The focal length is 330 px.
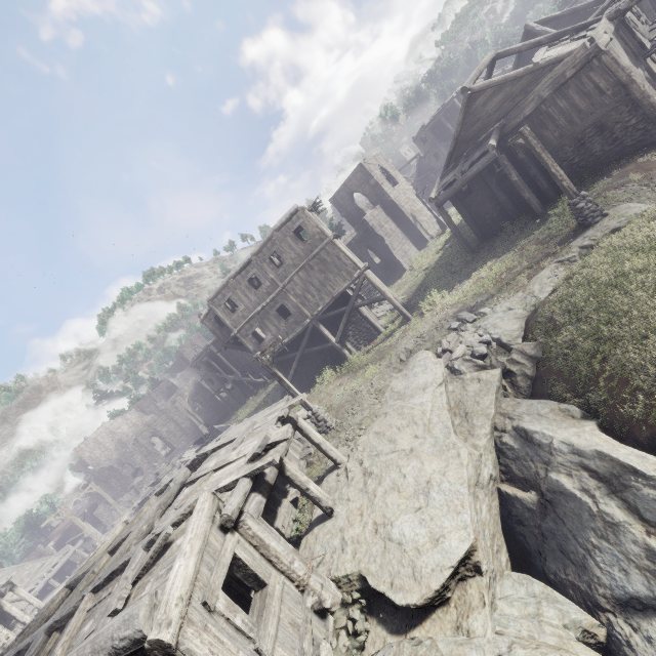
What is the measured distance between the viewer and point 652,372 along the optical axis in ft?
22.4

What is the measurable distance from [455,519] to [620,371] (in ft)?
16.4

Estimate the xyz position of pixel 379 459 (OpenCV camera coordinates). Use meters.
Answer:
(1.60, 4.06, 10.11)

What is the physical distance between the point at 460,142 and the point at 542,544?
21.0 meters

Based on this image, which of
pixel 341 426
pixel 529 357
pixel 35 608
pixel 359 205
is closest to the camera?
pixel 529 357

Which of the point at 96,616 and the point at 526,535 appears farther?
the point at 526,535

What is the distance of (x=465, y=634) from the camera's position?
5.39 meters

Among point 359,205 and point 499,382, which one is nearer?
point 499,382

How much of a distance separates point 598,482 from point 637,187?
13776mm

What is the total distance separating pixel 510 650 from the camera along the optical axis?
4.80 m

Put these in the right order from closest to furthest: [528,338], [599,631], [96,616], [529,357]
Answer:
[599,631] → [96,616] → [529,357] → [528,338]

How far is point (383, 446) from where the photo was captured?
1079 cm

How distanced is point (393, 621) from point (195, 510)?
4.36 m

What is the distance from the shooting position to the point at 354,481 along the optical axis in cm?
1014

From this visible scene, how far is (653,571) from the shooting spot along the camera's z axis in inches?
211

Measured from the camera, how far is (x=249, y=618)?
5.64m

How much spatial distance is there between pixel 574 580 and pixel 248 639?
621 cm

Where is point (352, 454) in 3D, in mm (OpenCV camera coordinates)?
(856, 4499, 11656)

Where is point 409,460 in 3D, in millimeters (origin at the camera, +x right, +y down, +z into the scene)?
(2288, 3728, 9211)

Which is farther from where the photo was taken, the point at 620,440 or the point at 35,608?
the point at 35,608

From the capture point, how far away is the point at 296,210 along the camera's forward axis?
67.8 ft

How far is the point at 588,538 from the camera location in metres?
6.29

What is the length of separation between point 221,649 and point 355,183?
37.9m
